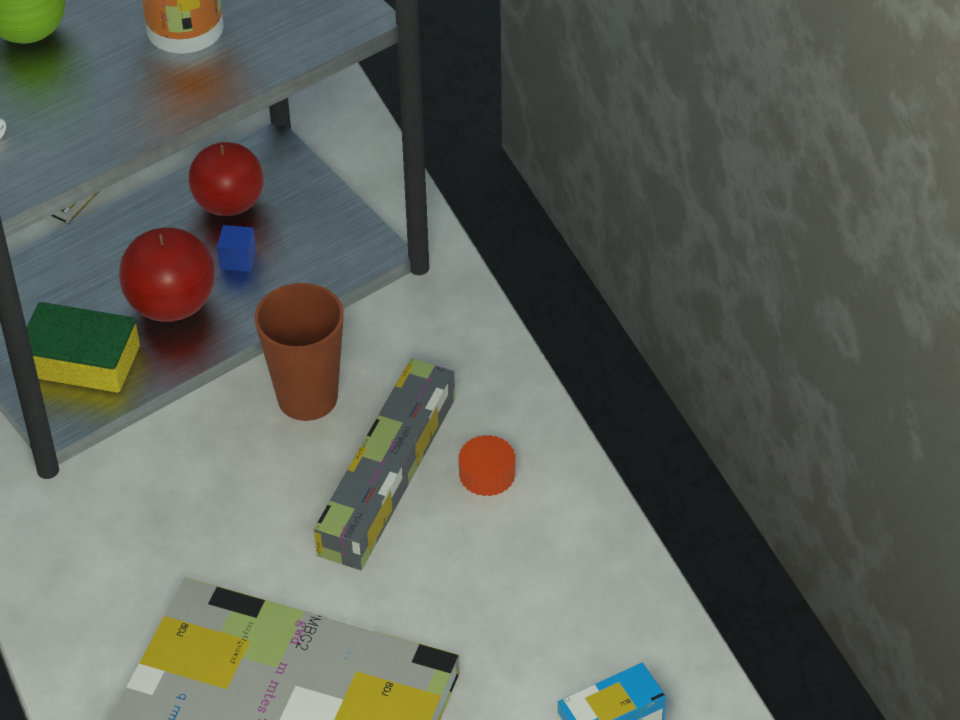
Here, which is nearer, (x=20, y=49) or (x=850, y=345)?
(x=20, y=49)

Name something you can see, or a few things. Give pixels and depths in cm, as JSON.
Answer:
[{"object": "cup", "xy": [302, 347], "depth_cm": 198.9}, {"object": "block", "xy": [236, 248], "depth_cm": 215.0}]

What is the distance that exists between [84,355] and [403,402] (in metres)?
0.276

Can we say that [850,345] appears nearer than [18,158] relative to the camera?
No

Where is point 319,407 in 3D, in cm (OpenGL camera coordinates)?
(-13.7, -4.1, -206.4)

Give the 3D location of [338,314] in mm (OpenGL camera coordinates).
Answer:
(-119, 38, -2024)

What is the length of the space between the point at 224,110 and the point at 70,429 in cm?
33.0

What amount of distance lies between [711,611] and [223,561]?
2.824 feet

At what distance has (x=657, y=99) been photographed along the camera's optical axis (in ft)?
8.594

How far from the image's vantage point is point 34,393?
1957 millimetres

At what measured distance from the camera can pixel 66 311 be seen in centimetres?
209.1

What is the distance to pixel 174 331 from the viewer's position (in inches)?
83.60

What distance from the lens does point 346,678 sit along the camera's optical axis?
1870mm

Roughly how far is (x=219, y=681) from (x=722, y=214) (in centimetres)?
91.9

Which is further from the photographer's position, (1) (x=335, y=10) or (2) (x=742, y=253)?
(2) (x=742, y=253)

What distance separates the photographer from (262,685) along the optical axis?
6.123ft

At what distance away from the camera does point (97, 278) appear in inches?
85.30

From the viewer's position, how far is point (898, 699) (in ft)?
8.345
